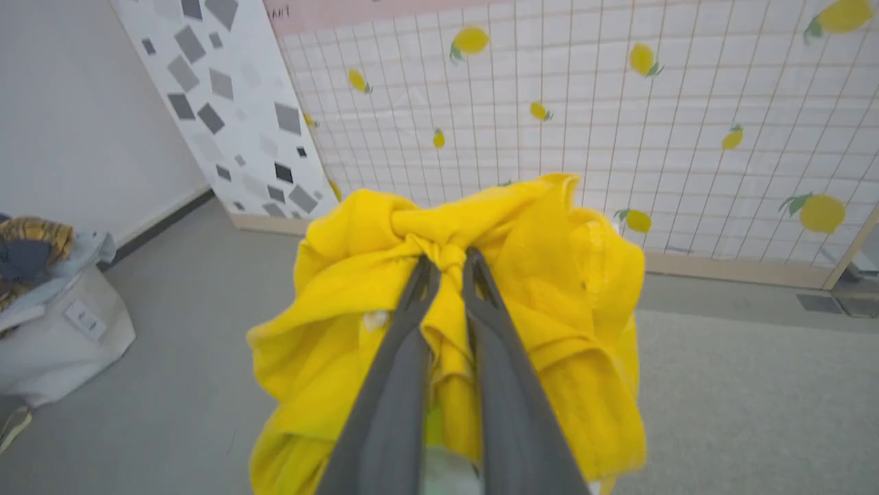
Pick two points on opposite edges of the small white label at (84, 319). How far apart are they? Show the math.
Physical size ≈ 10.5 cm
Edge pixels: (70, 305), (100, 336)
Size in the image = √((100 - 70)² + (336 - 305)²) = 43 px
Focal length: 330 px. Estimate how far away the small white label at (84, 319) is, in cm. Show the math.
Distance from the camera = focal length · physical size / size in the image = 330 · 10.5 / 43 = 80.6 cm
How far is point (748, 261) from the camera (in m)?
0.73
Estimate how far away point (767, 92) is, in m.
0.55
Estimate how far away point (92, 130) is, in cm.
114.7
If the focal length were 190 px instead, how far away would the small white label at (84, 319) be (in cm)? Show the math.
Distance from the camera = focal length · physical size / size in the image = 190 · 10.5 / 43 = 46.4 cm
